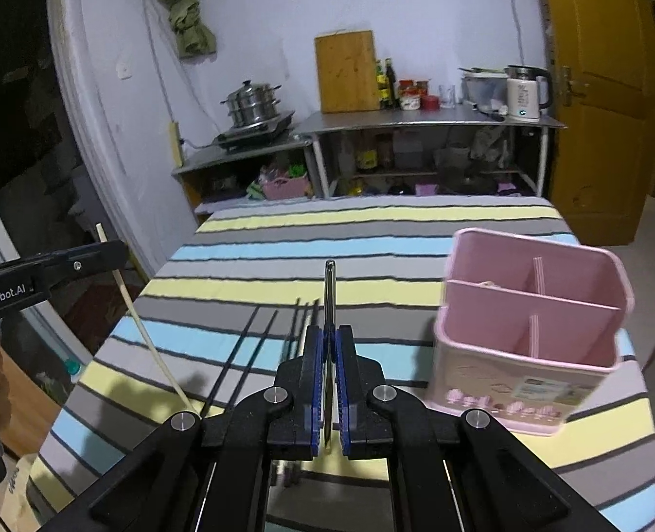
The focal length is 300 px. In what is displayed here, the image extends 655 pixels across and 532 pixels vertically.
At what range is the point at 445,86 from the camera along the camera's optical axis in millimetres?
1217

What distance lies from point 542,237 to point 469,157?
1132 mm

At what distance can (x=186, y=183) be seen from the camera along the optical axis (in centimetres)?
139.0

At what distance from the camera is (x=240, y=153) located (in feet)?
3.96

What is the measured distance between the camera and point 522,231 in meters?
0.42

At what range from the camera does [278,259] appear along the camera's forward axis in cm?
48.3

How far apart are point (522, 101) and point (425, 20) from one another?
0.67m

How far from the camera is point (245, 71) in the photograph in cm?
138.6

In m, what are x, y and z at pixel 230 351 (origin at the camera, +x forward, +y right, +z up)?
(0.347, -0.119, -0.106)

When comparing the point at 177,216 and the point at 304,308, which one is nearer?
the point at 304,308

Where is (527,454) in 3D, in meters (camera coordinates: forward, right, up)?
(0.048, 0.047, -0.044)

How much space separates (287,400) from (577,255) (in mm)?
241

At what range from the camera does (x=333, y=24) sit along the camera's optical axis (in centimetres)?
116.1

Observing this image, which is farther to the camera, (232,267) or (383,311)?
(232,267)

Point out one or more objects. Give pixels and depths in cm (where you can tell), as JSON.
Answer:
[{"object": "pink divided utensil holder", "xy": [532, 323], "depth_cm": 17.8}, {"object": "table stand steel shelves", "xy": [425, 121], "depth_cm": 101.2}, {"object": "yellow door", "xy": [595, 94]}, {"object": "chopstick", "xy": [142, 331]}, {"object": "steamer pot", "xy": [252, 104], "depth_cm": 121.5}, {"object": "thin metal utensil", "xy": [330, 294], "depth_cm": 14.7}]

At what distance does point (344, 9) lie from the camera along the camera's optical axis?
1101 mm

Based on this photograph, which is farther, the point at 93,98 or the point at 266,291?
the point at 93,98

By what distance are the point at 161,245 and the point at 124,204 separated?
0.30m
